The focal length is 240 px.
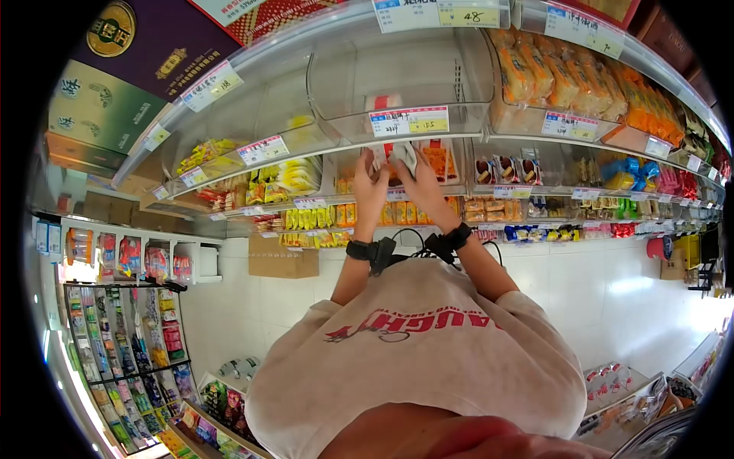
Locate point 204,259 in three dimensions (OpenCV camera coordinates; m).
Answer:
(-1.823, 0.251, 1.875)

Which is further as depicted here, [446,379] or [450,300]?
[450,300]

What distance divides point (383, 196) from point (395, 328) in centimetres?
25.3

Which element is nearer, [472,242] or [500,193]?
[472,242]

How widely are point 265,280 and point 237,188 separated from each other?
1412 mm

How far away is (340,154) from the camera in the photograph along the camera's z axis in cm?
72.8

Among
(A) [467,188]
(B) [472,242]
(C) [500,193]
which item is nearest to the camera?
(B) [472,242]

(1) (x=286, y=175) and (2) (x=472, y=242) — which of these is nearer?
(2) (x=472, y=242)

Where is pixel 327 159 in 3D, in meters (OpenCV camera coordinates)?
(-0.160, -0.215, 0.635)

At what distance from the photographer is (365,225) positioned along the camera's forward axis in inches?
17.61

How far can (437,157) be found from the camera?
624 mm

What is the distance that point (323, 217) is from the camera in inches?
36.56

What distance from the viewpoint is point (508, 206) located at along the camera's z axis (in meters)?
0.776

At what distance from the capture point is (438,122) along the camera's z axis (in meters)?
0.283

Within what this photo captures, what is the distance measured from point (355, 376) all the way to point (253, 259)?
1581 millimetres

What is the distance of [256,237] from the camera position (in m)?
1.569

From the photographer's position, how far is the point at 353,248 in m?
0.455

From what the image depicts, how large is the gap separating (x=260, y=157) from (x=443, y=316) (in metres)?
0.396

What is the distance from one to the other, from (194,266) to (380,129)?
7.772ft

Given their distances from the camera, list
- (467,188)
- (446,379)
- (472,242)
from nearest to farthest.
(446,379) → (472,242) → (467,188)

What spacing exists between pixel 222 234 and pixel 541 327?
2542 millimetres

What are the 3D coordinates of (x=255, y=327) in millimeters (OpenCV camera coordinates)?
(-1364, 984, 2095)

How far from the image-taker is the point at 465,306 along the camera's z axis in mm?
335
